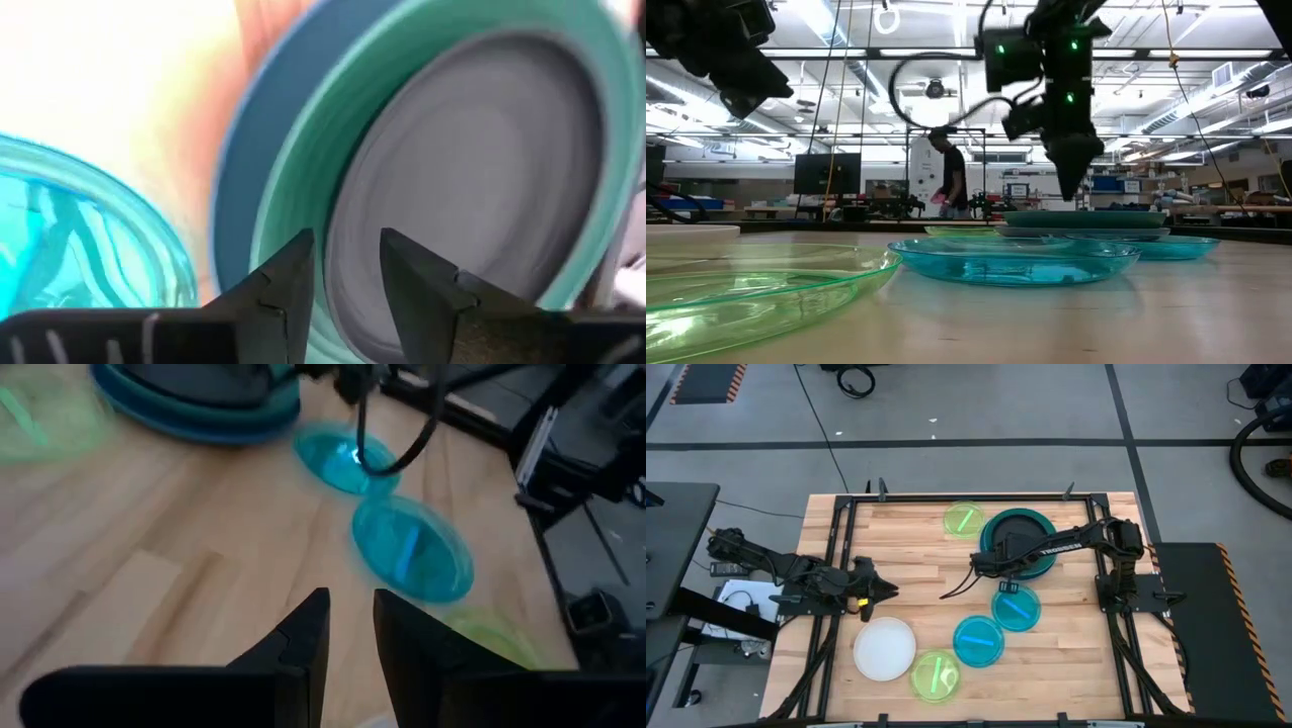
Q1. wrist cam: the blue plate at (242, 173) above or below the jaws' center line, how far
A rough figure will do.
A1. up 13 millimetres

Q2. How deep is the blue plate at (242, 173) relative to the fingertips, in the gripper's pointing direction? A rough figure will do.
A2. 29 millimetres

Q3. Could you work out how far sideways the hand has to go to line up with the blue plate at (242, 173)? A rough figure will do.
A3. left 42 millimetres

